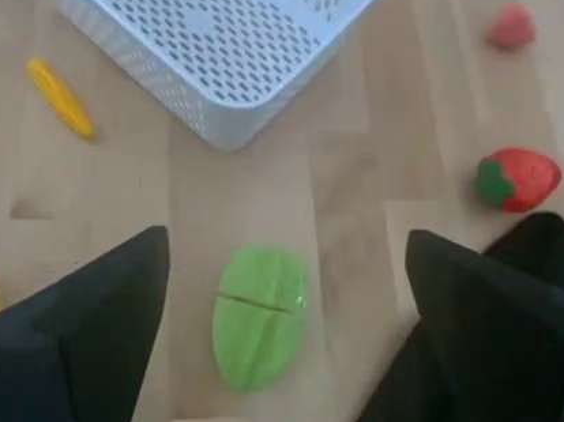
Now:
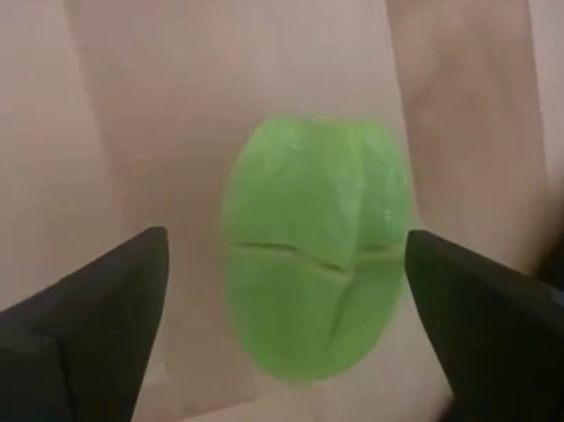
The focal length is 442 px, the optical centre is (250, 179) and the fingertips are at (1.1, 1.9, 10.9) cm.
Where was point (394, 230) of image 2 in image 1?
[301, 307]
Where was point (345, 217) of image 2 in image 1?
[269, 284]
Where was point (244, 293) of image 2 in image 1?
[219, 322]
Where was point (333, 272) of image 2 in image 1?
[261, 308]
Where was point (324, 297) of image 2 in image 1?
[257, 322]
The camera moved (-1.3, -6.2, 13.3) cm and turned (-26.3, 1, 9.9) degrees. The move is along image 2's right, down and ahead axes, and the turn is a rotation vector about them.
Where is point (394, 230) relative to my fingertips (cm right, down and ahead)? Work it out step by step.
In image 1: (301, 307)
Lens distortion: small
With the camera's turn undone = (301, 307) rotated by (26.3, -1, -9.9) degrees = (295, 91)
Parallax in y = 91 - 230 = -139 px
Pixels from centre = 91 - 179 = -88 px
Depth = (focal length × move down - pixels from centre × move ahead) / parallax = (442 × (-6.2) - (-88) × 13.3) / (-139) = (-2740.4 - (-1170.4)) / (-139) = -1570 / (-139) = 11.3 cm
Right of the camera = (x - centre x) × depth / focal length = (394 - 250) × 11.3 / 442 = 3.7 cm
Down from the camera = (y - centre y) × depth / focal length = (230 - 179) × 11.3 / 442 = 1.3 cm
Offset = (right, down, depth) - fingertips = (3.7, 1.3, 11.3) - (1.1, 1.9, 10.9) = (2.6, -0.6, 0.4) cm
Would closing now pinch that exact spot? maybe
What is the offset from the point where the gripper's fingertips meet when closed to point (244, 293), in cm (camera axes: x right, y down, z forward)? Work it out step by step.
In image 1: (219, 322)
Lens distortion: small
With the camera's turn undone = (219, 322) rotated by (26.3, -1, -9.9) degrees = (219, 119)
Parallax in y = 119 - 293 = -174 px
Pixels from centre = 119 - 179 = -60 px
Depth = (focal length × move down - pixels from centre × move ahead) / parallax = (442 × (-6.2) - (-60) × 13.3) / (-174) = (-2740.4 - (-798)) / (-174) = -1942.4 / (-174) = 11.2 cm
Right of the camera = (x - centre x) × depth / focal length = (244 - 250) × 11.2 / 442 = -0.2 cm
Down from the camera = (y - centre y) × depth / focal length = (293 - 179) × 11.2 / 442 = 2.9 cm
Offset = (right, down, depth) - fingertips = (-0.2, 2.9, 11.2) - (1.1, 1.9, 10.9) = (-1.3, 1.0, 0.3) cm
Would closing now pinch that exact spot? maybe
